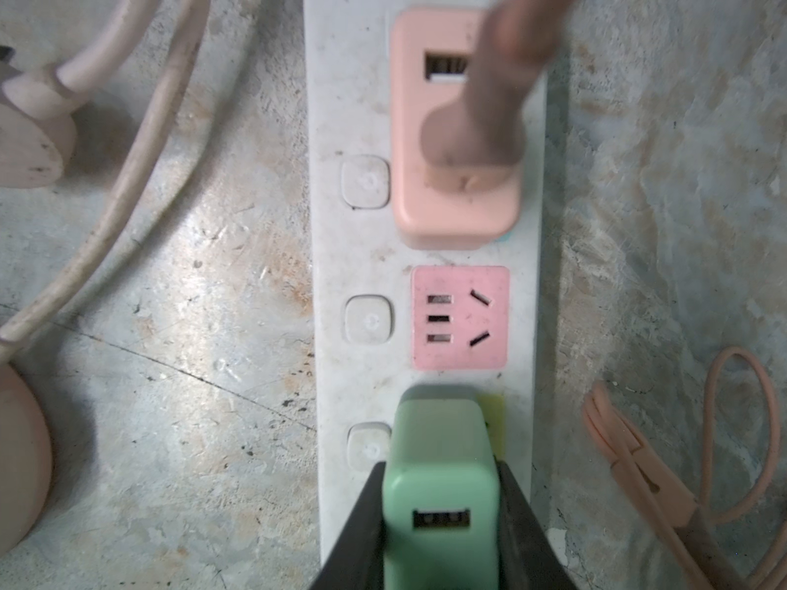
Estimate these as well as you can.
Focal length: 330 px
(1) To bring the camera into contact with one of the white power strip or the green USB charger plug, which needs more travel?
Solution: the white power strip
(2) If y counts upward from the bottom of the image, does max(y of the white power strip, y of the green USB charger plug) equal the y of the white power strip?
Solution: yes
(3) Adding atmospheric haze in post, where far objects fade toward gray, which of the white power strip or the green USB charger plug would fade more toward gray?
Solution: the white power strip
